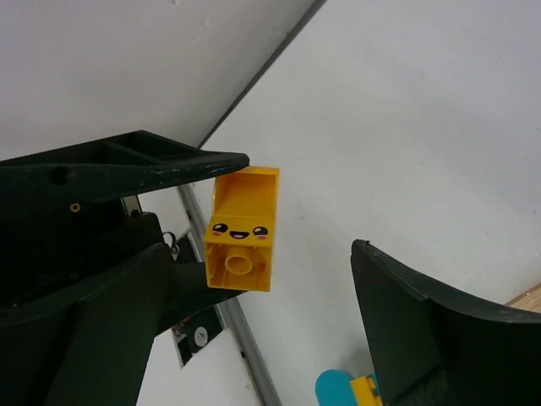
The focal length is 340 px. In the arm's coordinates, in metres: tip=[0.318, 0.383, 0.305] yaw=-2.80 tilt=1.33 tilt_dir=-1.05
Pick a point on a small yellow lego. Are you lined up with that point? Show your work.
Small yellow lego: at (239, 236)
Spot straight below the gripper: (260, 248)
Offset right in the picture ≈ -0.007 m
Offset up in the picture ≈ 0.006 m
Picture right, in the arm's axes = (cos(yaw), sin(yaw)) = (cos(-2.80), sin(-2.80)) = (-0.942, -0.335)
Picture up, in the arm's axes = (-sin(yaw), cos(yaw)) = (0.335, -0.942)
Move = offset right × picture right + offset up × picture up = -0.007 × (-0.942, -0.335) + 0.006 × (0.335, -0.942) = (0.009, -0.003) m
Target = tip + move = (0.318, 0.383) + (0.009, -0.003) = (0.327, 0.380) m
Length of the move = √(0.009² + (-0.003)²) = 0.009 m
Lined up (within 0.02 m)? 0.009 < 0.02, so yes
